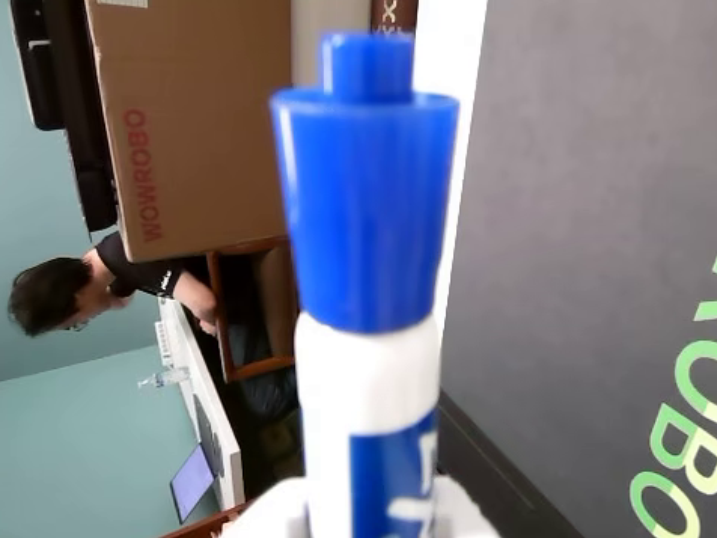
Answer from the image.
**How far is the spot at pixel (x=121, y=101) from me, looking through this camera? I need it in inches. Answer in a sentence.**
The distance between the lens and the spot at pixel (x=121, y=101) is 24.3 in.

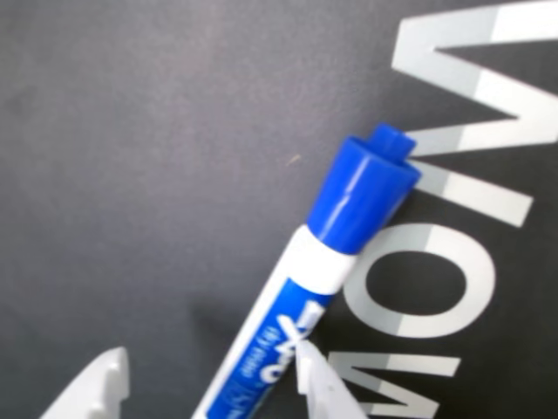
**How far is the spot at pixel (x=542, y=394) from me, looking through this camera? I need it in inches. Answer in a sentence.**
The distance between the lens and the spot at pixel (x=542, y=394) is 3.6 in.

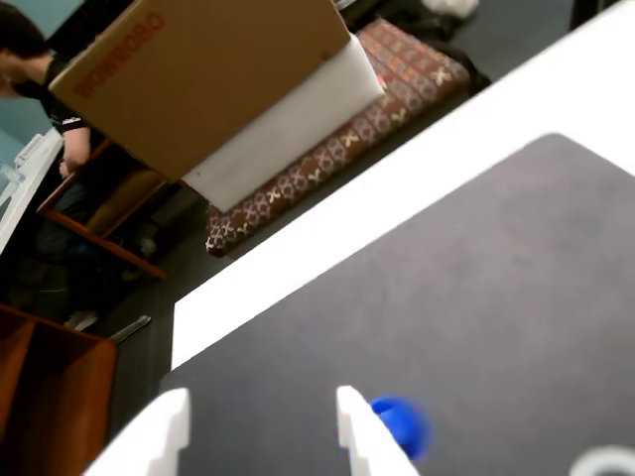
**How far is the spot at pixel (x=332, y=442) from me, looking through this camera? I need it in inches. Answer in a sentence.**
The distance between the lens and the spot at pixel (x=332, y=442) is 8.4 in.

